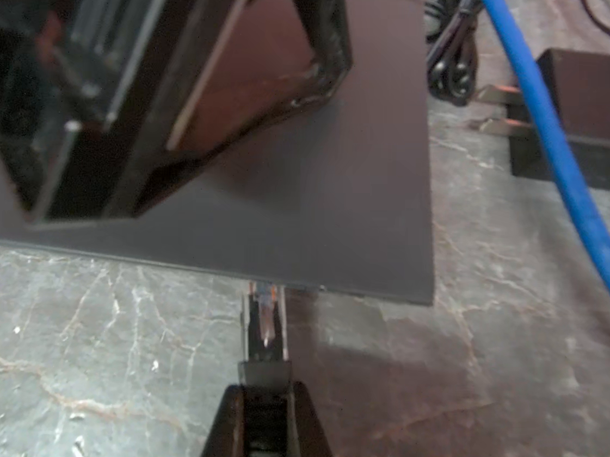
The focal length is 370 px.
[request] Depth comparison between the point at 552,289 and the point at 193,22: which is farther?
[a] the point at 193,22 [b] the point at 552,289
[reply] [b] the point at 552,289
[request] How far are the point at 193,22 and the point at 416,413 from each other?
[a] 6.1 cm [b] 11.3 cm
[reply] [b] 11.3 cm
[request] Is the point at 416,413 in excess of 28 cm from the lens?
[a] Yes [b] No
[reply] [b] No
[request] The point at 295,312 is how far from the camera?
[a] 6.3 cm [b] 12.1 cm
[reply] [b] 12.1 cm
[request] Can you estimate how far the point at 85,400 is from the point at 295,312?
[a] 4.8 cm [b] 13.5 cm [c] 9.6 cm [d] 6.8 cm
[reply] [d] 6.8 cm
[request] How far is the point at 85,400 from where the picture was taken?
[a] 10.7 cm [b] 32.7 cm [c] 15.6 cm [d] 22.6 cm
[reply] [a] 10.7 cm
